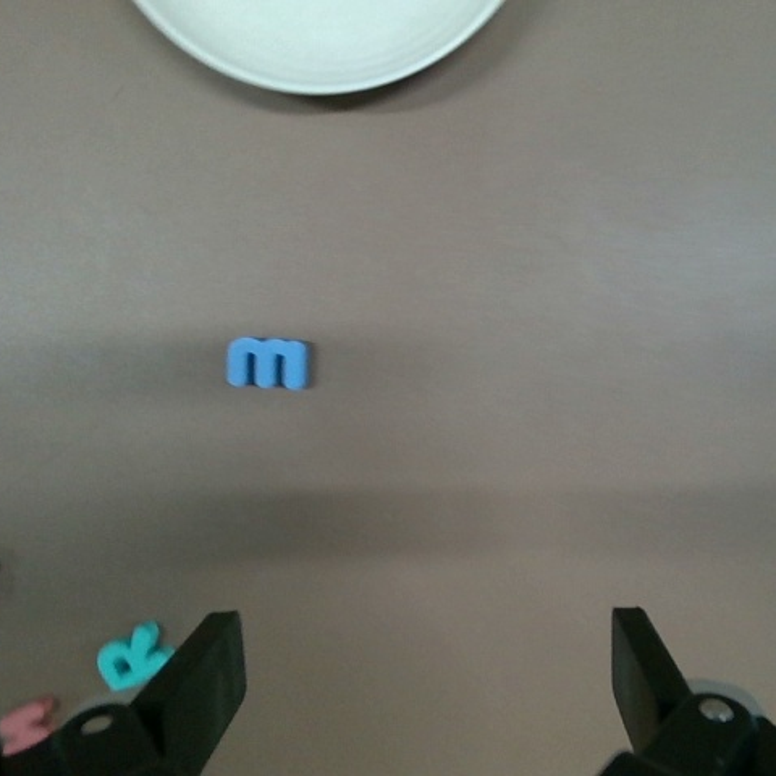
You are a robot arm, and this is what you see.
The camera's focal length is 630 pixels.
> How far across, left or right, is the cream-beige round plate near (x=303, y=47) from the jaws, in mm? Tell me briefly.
65 mm to the left or so.
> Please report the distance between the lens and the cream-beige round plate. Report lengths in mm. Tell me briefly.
Approximately 286 mm.
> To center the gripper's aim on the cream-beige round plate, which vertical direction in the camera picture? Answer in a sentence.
It has to go up to point at the cream-beige round plate.
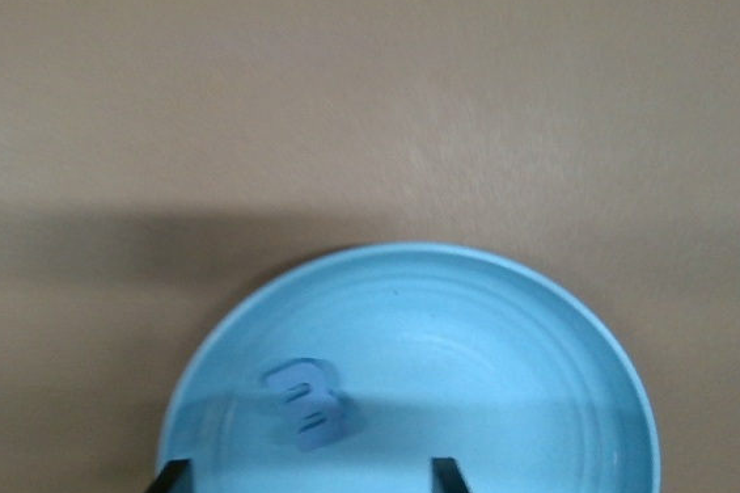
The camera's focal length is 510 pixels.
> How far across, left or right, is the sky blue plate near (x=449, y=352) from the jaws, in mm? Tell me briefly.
55 mm to the right or so.
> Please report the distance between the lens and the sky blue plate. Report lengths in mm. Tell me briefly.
Approximately 213 mm.
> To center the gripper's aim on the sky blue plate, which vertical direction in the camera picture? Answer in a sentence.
It has to go up to point at the sky blue plate.
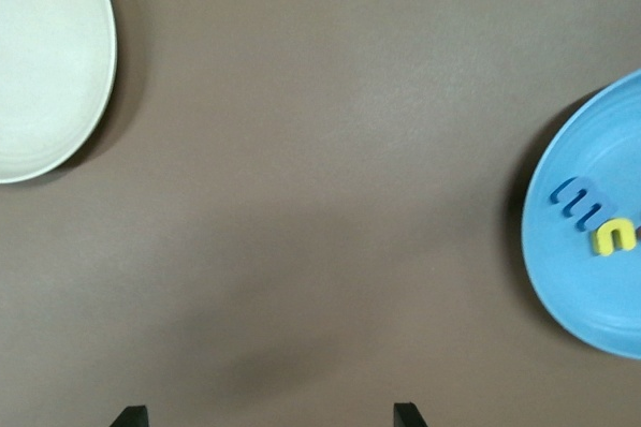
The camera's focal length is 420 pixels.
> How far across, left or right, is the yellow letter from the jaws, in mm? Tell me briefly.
230 mm to the right or so.
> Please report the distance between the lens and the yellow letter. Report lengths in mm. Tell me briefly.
Approximately 284 mm.
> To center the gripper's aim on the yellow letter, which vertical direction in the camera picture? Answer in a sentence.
It has to go up to point at the yellow letter.
